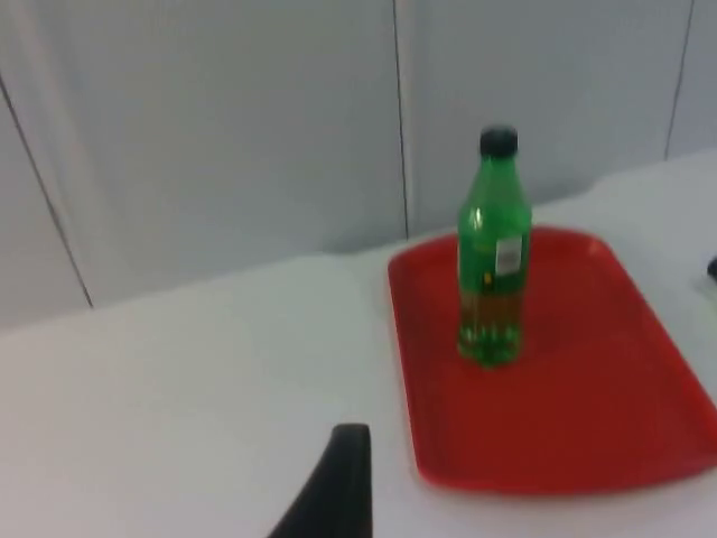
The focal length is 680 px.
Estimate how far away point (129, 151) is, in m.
0.703
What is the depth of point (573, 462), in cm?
55.8
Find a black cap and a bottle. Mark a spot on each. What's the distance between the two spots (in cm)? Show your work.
Black cap: pixel (499, 139), depth: about 54.6 cm
Bottle: pixel (496, 213), depth: about 56.2 cm
Offset across the image: about 5.7 cm
Depth offset = 56.2 - 54.6 = 1.6 cm
Straight-line distance = sqrt(offset across the image^2 + depth offset^2) = sqrt(5.7^2 + 1.6^2) = 5.9 cm
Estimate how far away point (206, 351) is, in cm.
71.0
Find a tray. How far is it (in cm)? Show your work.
Pixel: (601, 408)
Edge pixels: (405, 382), (672, 343)
Size in the image = sqrt((672 - 405)^2 + (382 - 343)^2) = 270 px
Actual size: about 25.7 cm
Distance from the camera = focal length * actual size / size in the image = 680 * 25.7 / 270 = 64.7 cm
